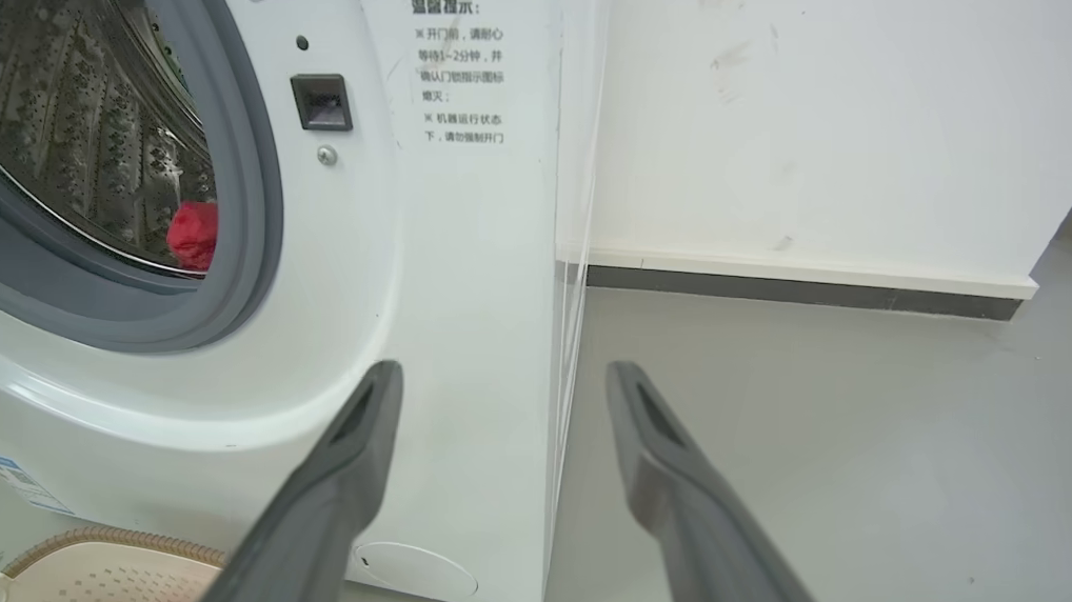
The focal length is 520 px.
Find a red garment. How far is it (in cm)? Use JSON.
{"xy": [193, 229], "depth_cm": 38.7}
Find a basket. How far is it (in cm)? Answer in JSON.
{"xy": [100, 577], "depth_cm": 45.7}
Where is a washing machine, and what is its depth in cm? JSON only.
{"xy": [72, 108], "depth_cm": 50.8}
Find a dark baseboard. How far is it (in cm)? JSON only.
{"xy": [914, 301], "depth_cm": 79.9}
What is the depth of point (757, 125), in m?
0.697
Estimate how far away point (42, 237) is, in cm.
40.1
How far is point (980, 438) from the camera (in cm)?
62.8
